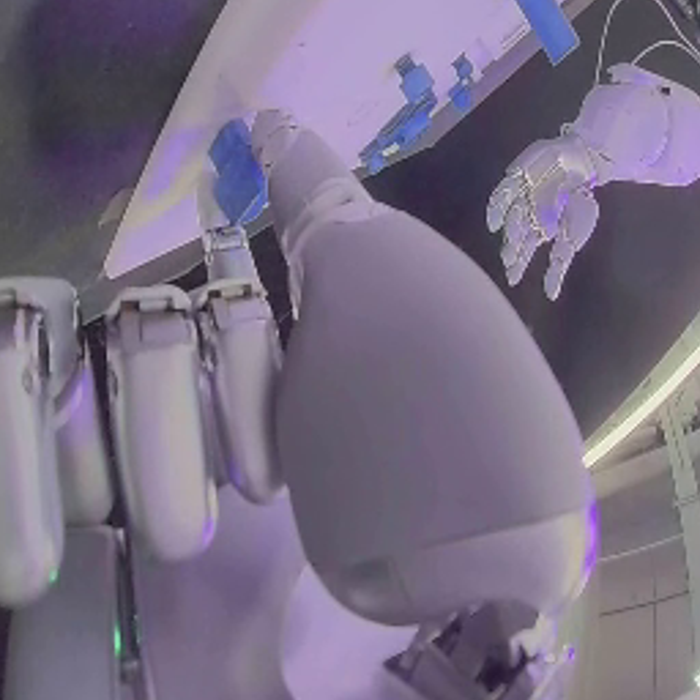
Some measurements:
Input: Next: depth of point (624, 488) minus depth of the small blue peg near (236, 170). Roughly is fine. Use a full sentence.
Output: Along the depth axis, point (624, 488) lies beyond the small blue peg near (236, 170) by 2364 millimeters.
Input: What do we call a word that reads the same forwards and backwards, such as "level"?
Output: A word that reads the same in both directions is called a palindrome.
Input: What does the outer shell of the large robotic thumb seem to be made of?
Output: It seems to be made of smooth, hard plastic.
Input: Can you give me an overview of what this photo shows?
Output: A pale robotic hand fills much of the view, with its thumb and a finger at a small blue object. Behind it is a light-coloured tabletop with more blue pieces on it, and a second robotic hand is visible at the upper right. The whole scene has a purplish tint.
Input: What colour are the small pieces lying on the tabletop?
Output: Mostly blue
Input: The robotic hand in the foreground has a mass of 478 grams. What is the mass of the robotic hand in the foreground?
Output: 478 grams
